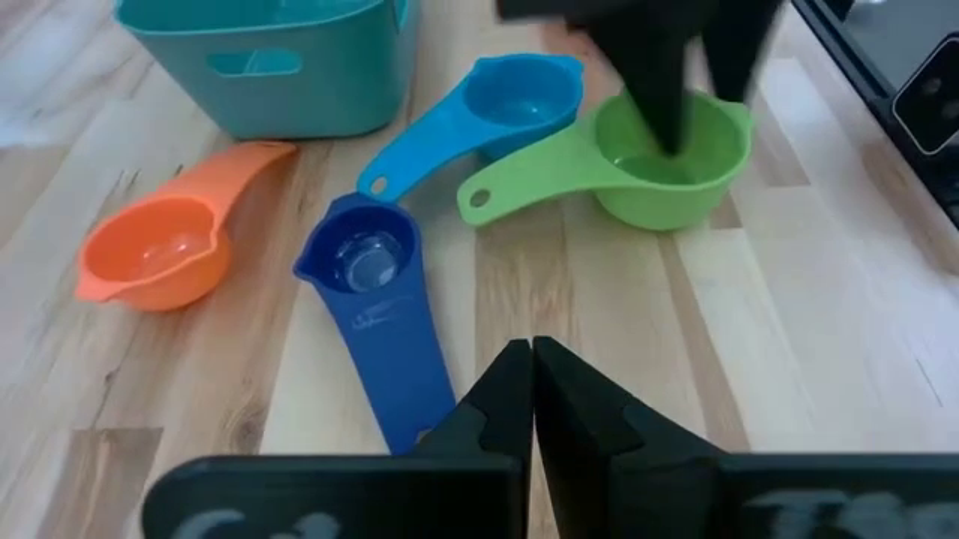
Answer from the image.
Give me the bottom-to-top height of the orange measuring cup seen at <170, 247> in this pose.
1.3 in
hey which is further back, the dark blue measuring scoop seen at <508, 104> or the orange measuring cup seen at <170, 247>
the dark blue measuring scoop
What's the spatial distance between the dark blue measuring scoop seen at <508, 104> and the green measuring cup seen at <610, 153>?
2.8 in
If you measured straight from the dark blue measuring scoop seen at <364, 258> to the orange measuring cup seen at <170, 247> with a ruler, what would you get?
4.0 in
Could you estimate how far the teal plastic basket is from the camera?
10.1 in
